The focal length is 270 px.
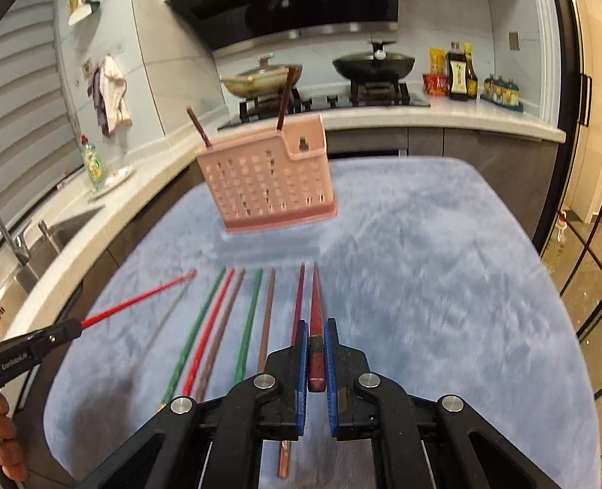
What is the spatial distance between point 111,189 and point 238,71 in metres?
0.91

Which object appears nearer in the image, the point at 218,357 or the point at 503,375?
the point at 503,375

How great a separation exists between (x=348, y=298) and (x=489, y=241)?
208 mm

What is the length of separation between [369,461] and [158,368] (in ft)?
0.77

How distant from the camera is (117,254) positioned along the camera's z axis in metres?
0.50

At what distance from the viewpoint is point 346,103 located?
853mm

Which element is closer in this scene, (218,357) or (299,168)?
(218,357)

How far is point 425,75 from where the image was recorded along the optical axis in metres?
0.92

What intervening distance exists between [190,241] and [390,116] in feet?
2.10

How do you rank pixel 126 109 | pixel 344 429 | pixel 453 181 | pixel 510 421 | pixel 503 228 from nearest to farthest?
pixel 344 429
pixel 510 421
pixel 503 228
pixel 453 181
pixel 126 109

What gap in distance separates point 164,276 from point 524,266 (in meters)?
0.51

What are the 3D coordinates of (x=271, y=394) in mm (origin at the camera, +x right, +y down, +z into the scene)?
(-9, 43, 69)

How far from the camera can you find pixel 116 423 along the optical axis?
192 millimetres

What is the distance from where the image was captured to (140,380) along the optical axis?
0.775ft

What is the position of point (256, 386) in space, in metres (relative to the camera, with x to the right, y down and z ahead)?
(-0.014, 0.041, 0.069)

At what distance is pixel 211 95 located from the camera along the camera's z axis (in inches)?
44.52

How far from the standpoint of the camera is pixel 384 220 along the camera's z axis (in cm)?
36.9

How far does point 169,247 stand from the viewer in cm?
44.6

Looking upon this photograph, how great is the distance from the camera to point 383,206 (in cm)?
39.8

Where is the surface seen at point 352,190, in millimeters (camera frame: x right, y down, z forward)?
(89, -94, 456)

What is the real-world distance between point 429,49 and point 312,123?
3.734 feet

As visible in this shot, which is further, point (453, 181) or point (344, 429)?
point (453, 181)

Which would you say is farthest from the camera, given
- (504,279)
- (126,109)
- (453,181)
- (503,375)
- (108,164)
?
(108,164)
